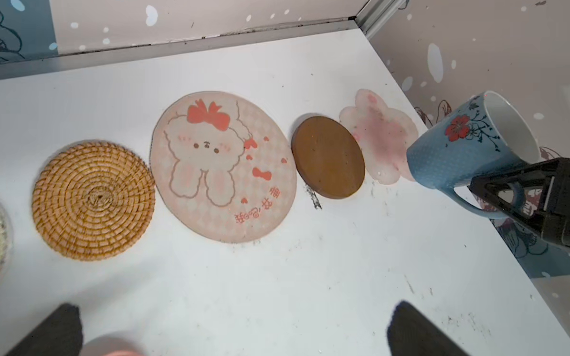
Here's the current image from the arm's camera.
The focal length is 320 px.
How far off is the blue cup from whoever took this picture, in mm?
362 millimeters.

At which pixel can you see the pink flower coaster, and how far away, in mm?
<379, 131>, 525 millimeters

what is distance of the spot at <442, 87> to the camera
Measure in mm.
619 millimeters.

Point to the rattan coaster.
<95, 201>

